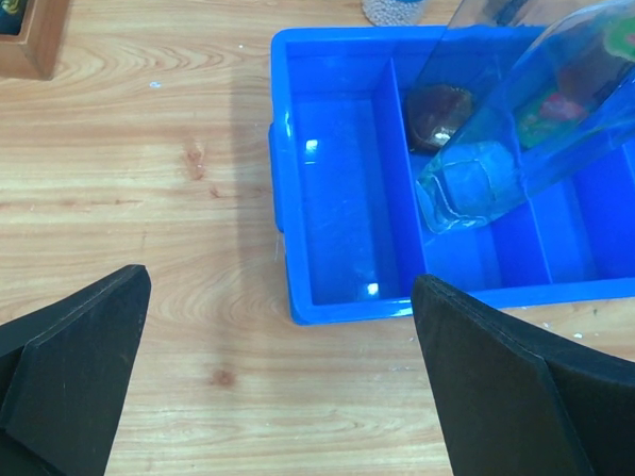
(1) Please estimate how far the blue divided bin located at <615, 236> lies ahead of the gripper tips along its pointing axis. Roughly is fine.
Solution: 14 centimeters from the fingertips.
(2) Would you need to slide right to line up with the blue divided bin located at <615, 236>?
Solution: Yep
